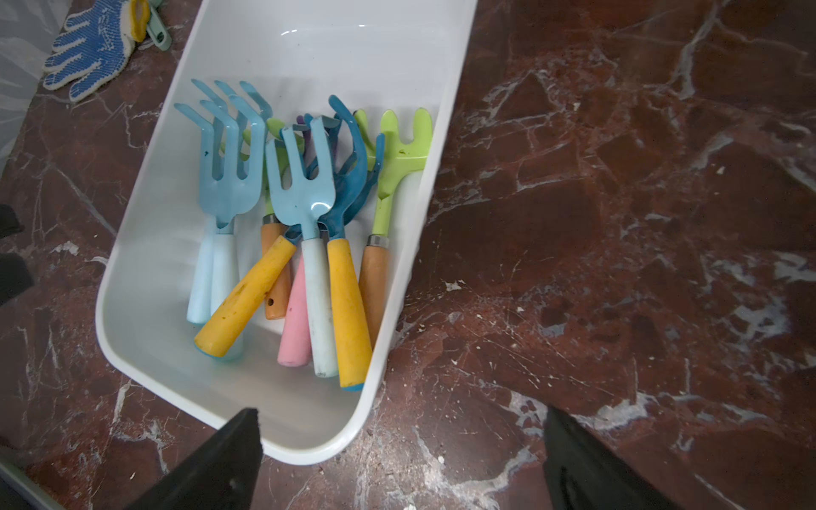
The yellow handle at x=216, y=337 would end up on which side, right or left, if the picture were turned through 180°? right
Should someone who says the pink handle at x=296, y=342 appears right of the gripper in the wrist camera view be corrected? yes
